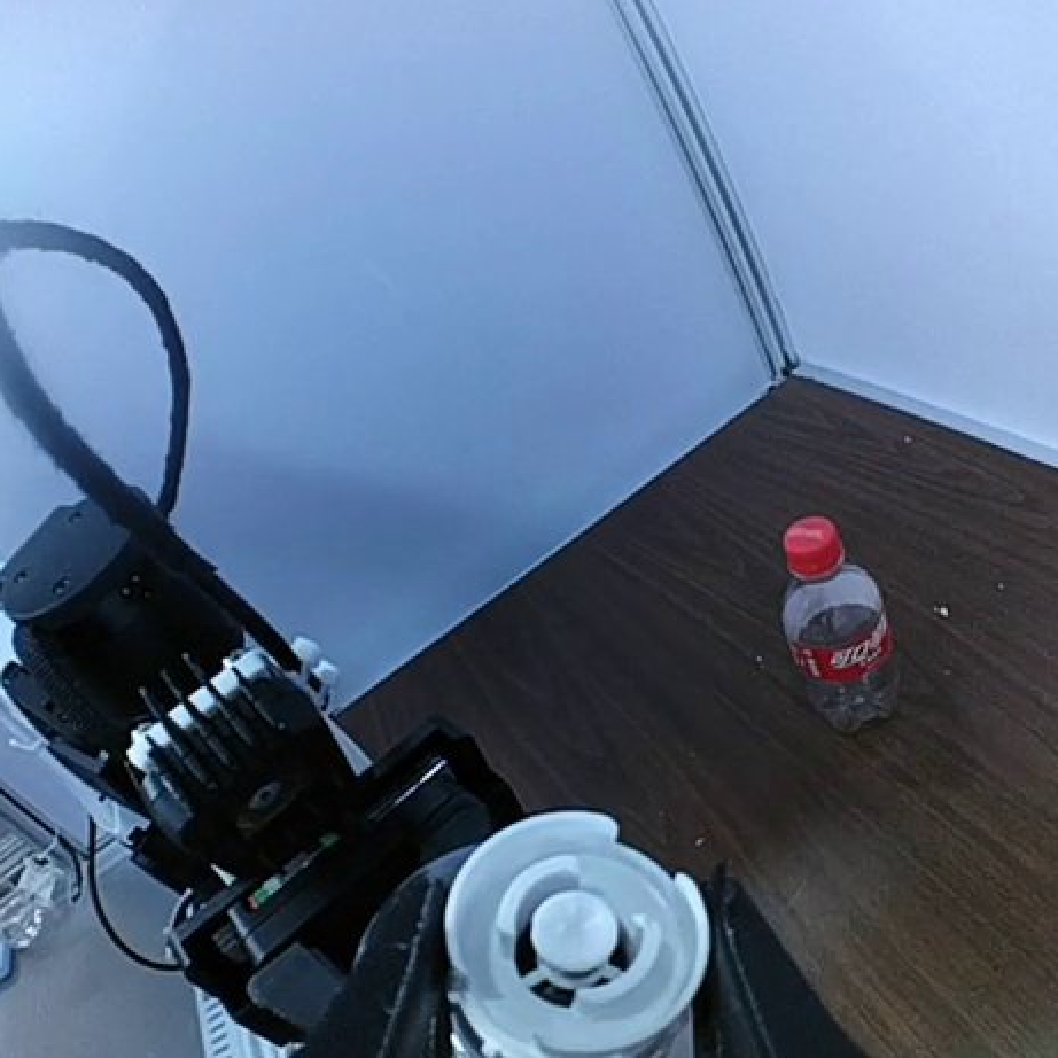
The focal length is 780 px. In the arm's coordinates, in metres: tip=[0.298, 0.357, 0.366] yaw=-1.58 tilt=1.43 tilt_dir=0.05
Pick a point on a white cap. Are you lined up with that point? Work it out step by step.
White cap: at (577, 944)
Where the gripper would land if it went straight down: (571, 921)
Offset right in the image ≈ 0.007 m
Offset up in the image ≈ -0.012 m
Image right, in the arm's axes = (cos(yaw), sin(yaw)) = (cos(-1.58), sin(-1.58)) = (-0.009, -1.000)
Image up, in the arm's axes = (-sin(yaw), cos(yaw)) = (1.000, -0.009)
Move = offset right * image right + offset up * image up = 0.007 * (-0.009, -1.000) + (-0.012) * (1.000, -0.009) = (-0.012, -0.007) m
Goal = tip + move = (0.298, 0.357) + (-0.012, -0.007) = (0.286, 0.350) m
Distance to move = sqrt((-0.012)^2 + (-0.007)^2) = 0.014 m
Lined up (within 0.02 m)? 0.014 < 0.02, so yes
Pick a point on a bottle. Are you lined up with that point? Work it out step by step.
Bottle: at (836, 625)
Where the gripper would land if it went straight down: (571, 921)
Offset right in the image ≈ 0.061 m
Offset up in the image ≈ 0.267 m
Image right, in the arm's axes = (cos(yaw), sin(yaw)) = (cos(-1.58), sin(-1.58)) = (-0.009, -1.000)
Image up, in the arm's axes = (-sin(yaw), cos(yaw)) = (1.000, -0.009)
Move = offset right * image right + offset up * image up = 0.061 * (-0.009, -1.000) + 0.267 * (1.000, -0.009) = (0.266, -0.063) m
Goal = tip + move = (0.298, 0.357) + (0.266, -0.063) = (0.564, 0.294) m
Distance to move = sqrt(0.266^2 + (-0.063)^2) = 0.273 m
Lined up (within 0.02 m)? 0.273 >= 0.02, so no
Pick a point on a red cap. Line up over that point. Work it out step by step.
Red cap: at (811, 542)
Where the gripper would land if it went straight down: (571, 921)
Offset right in the image ≈ 0.061 m
Offset up in the image ≈ 0.278 m
Image right, in the arm's axes = (cos(yaw), sin(yaw)) = (cos(-1.58), sin(-1.58)) = (-0.009, -1.000)
Image up, in the arm's axes = (-sin(yaw), cos(yaw)) = (1.000, -0.009)
Move = offset right * image right + offset up * image up = 0.061 * (-0.009, -1.000) + 0.278 * (1.000, -0.009) = (0.277, -0.064) m
Goal = tip + move = (0.298, 0.357) + (0.277, -0.064) = (0.575, 0.293) m
Distance to move = sqrt(0.277^2 + (-0.064)^2) = 0.284 m
Lined up before the move (within 0.02 m)? 0.284 >= 0.02, so no
